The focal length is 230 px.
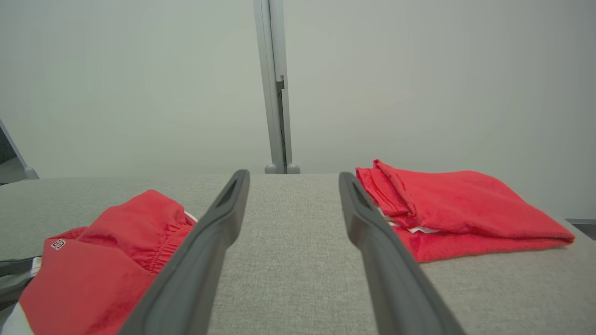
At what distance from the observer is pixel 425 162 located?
26.09 inches

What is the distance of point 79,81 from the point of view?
2.116 feet

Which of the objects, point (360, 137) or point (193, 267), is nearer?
point (193, 267)

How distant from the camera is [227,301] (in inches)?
7.54

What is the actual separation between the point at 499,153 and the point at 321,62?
57.0 centimetres

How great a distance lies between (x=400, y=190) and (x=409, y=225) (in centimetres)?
4.9

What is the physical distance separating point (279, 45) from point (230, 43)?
125 mm

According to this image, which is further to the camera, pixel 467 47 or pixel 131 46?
pixel 131 46

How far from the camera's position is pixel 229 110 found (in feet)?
2.114

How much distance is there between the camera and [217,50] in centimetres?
57.6

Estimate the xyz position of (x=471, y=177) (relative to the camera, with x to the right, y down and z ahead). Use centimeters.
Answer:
(25.3, 1.8, 32.0)

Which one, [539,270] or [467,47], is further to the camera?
[467,47]

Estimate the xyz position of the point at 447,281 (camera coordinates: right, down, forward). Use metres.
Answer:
(0.137, 0.106, 0.200)

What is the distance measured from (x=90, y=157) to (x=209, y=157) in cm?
44.4

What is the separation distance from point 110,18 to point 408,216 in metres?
0.806

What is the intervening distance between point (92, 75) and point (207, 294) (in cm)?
85.6

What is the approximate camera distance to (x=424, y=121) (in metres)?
0.611

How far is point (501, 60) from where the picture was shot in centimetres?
52.8

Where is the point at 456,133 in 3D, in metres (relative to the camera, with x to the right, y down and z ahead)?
(0.441, -0.085, 0.617)

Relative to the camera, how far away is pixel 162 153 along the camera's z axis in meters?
0.731

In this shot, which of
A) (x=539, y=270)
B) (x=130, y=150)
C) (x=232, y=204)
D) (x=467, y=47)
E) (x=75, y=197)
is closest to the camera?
(x=232, y=204)

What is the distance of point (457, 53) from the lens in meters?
0.531

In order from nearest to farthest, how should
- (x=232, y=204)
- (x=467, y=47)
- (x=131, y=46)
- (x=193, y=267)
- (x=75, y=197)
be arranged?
(x=193, y=267) < (x=232, y=204) < (x=75, y=197) < (x=467, y=47) < (x=131, y=46)
